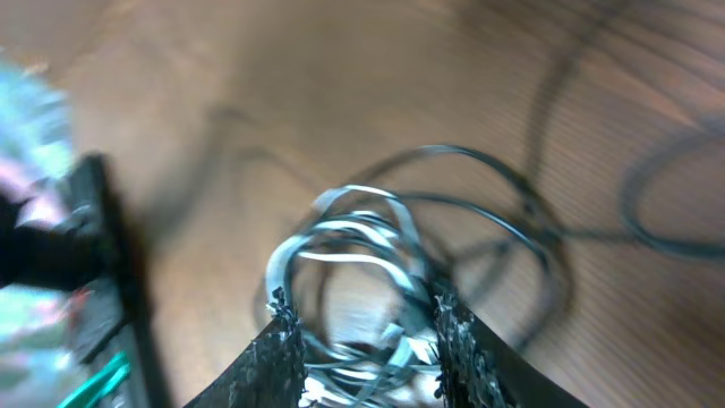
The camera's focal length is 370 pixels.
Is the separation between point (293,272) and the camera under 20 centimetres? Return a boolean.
False
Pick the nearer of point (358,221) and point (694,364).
Point (694,364)
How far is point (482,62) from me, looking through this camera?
26.8 centimetres
